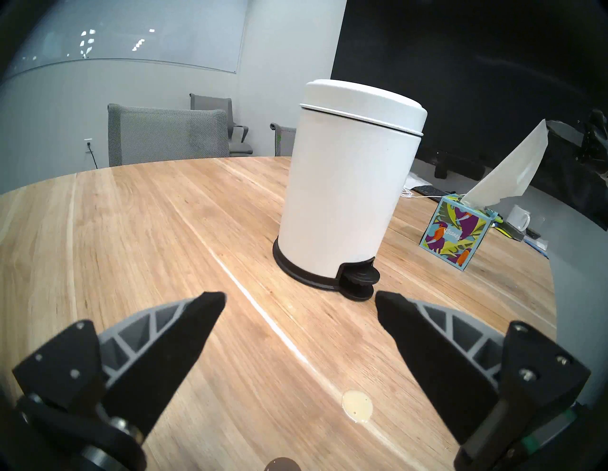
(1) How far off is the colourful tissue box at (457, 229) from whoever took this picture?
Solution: 468 millimeters.
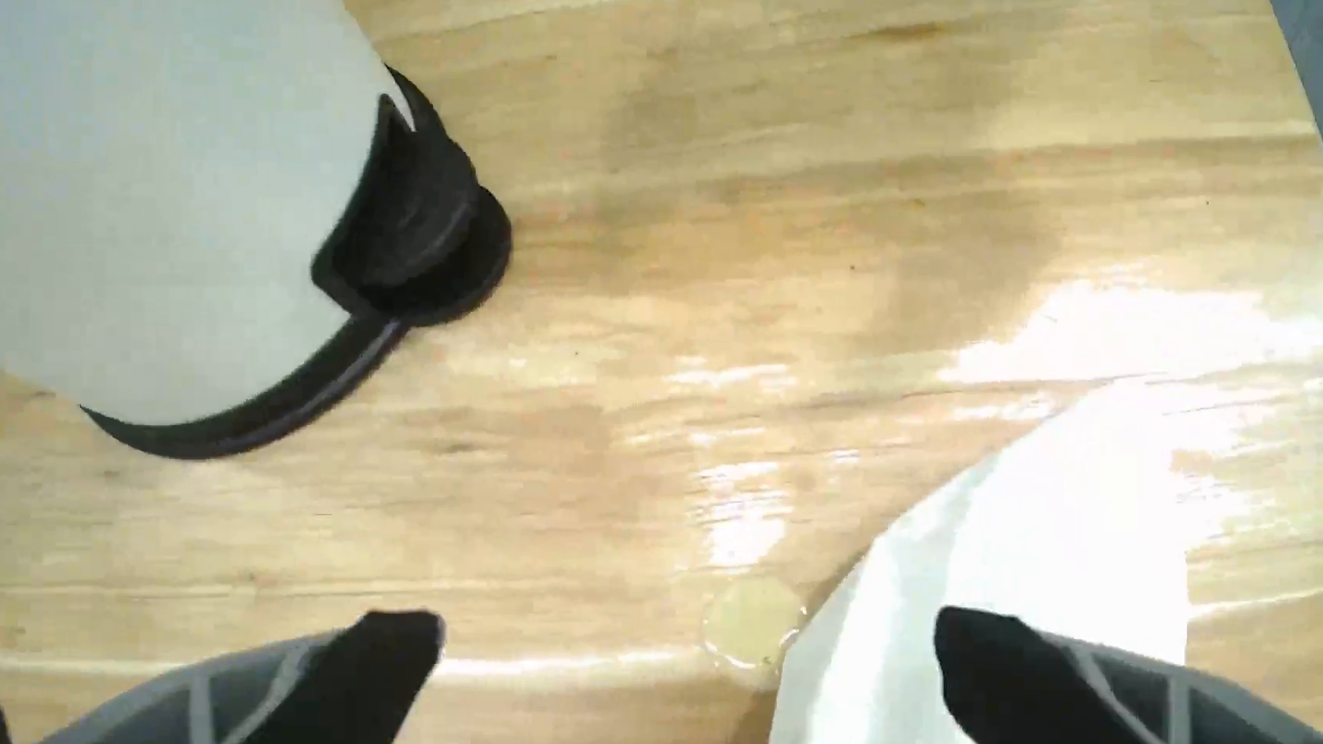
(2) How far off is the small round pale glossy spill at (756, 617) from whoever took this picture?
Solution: 226 millimeters.
